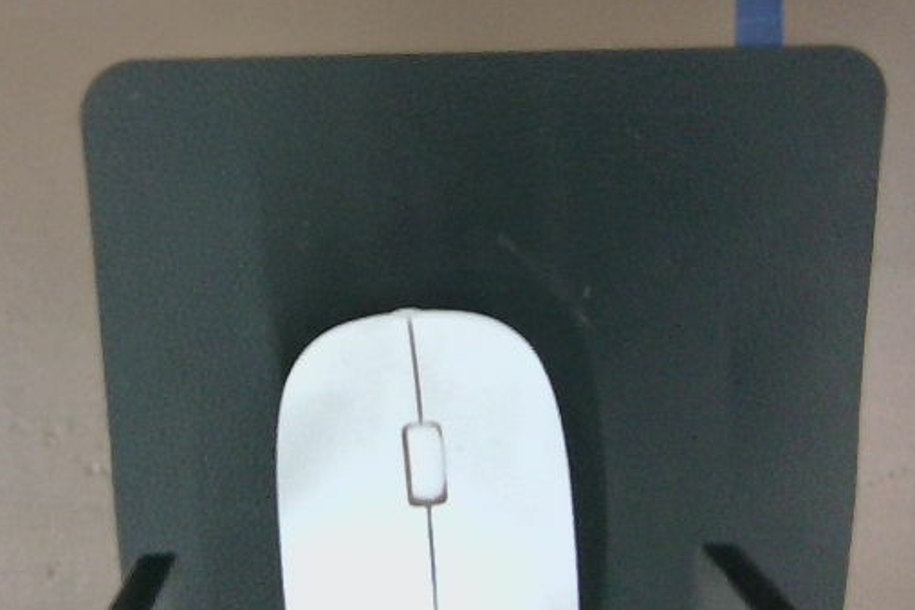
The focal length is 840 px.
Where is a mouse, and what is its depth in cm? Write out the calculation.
Pixel: (428, 515)
Endpoints: (278, 504), (571, 504)
Size in the image = 571 - 278 = 293 px
Real size ~ 5.8 cm
Distance = focal length * real size / size in the image = 840 * 5.8 / 293 = 16.6 cm
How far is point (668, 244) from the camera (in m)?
0.18
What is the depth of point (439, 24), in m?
0.17
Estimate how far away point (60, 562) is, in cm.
18.2
